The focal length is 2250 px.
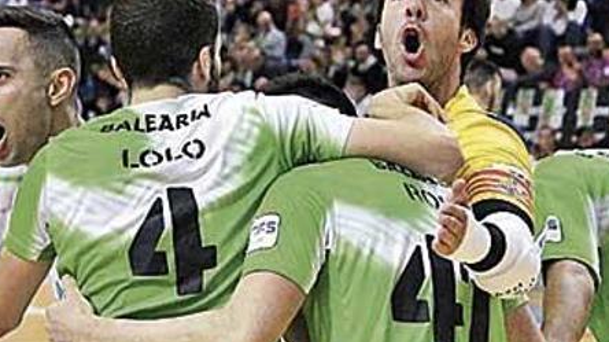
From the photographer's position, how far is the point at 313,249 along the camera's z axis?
4086mm

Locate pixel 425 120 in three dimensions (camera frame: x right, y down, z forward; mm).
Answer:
(229, -96, 4259)

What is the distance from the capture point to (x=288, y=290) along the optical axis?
13.3 feet

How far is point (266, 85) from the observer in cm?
470

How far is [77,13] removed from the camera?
31.8 m

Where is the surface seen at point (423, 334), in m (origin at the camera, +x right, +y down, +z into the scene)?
(0.21, 0.29, 4.07)

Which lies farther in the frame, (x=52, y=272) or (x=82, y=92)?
(x=82, y=92)

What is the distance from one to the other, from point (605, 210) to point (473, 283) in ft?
3.17

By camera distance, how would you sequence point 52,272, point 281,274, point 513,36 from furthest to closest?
point 513,36
point 52,272
point 281,274

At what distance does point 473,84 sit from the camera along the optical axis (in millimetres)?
9391

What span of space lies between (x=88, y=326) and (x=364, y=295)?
535mm

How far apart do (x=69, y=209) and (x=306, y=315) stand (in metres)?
0.51

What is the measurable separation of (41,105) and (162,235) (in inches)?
28.5

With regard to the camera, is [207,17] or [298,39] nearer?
[207,17]

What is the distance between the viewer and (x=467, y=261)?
12.7 ft

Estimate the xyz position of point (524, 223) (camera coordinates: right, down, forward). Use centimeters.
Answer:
(40, 9, 409)

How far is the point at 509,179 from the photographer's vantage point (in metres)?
4.31

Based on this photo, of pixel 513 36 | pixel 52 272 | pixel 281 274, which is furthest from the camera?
pixel 513 36

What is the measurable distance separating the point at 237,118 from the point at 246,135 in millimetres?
37

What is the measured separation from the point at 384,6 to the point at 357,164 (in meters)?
0.43

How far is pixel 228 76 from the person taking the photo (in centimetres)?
2679

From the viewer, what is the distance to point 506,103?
24.1 meters
